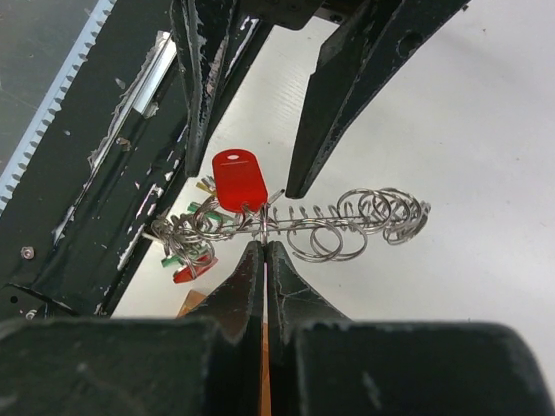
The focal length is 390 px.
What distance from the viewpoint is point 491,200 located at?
38.2 centimetres

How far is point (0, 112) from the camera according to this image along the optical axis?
327 millimetres

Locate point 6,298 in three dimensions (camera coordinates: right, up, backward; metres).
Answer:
(-0.235, -0.078, -0.332)

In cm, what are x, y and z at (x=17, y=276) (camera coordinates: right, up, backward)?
(-22.6, -5.9, -33.3)

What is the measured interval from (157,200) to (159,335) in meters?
0.329

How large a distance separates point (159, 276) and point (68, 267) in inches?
3.11

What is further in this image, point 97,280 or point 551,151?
point 551,151

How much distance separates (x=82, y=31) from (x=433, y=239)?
37.1cm

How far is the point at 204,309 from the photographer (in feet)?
0.270

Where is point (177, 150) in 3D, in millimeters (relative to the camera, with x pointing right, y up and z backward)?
(-89, 51, -347)

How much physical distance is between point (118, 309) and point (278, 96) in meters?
0.242

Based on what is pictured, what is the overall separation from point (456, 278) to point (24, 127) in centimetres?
42.0

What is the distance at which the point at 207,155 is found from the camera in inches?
13.86

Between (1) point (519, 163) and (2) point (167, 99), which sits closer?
(2) point (167, 99)

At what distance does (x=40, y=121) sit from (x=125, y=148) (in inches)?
2.95

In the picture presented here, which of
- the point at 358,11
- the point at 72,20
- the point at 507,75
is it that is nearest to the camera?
the point at 358,11

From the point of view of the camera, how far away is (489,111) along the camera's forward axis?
0.377 metres

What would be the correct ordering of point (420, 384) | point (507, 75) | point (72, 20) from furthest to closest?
point (507, 75), point (72, 20), point (420, 384)

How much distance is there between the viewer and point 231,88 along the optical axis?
1.152 feet

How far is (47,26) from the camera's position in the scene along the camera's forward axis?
327 mm

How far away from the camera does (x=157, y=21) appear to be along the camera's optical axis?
336mm

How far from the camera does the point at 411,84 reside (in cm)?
36.7

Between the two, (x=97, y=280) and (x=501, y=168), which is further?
(x=501, y=168)
